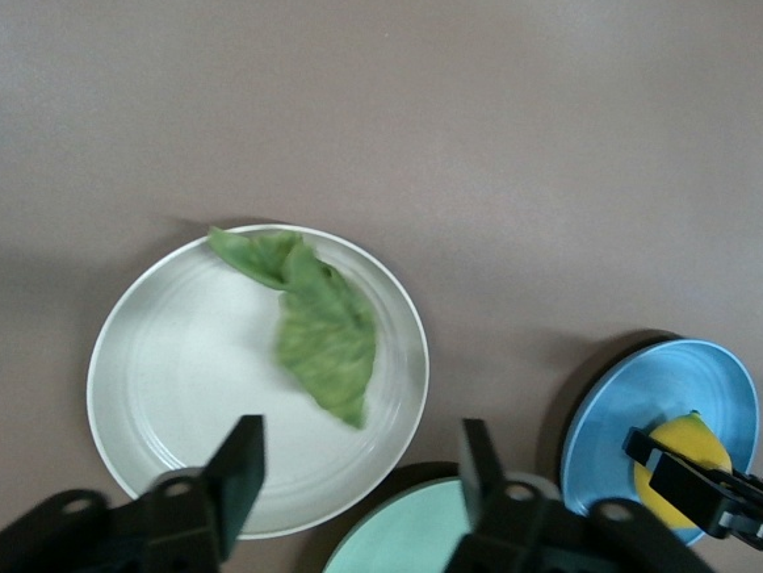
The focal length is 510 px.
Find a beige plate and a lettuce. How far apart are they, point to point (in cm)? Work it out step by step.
Beige plate: pixel (168, 390), depth ≈ 30.1 cm
Lettuce: pixel (318, 330), depth ≈ 29.9 cm
Offset in the image plane ≈ 9.7 cm
Depth offset = 30.1 − 29.9 = 0.2 cm
Distance = √(offset in the image plane² + depth offset²) = √(9.7² + 0.2²) = 9.7 cm
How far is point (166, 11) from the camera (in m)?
0.276
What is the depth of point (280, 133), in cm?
30.4
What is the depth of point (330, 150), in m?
0.315
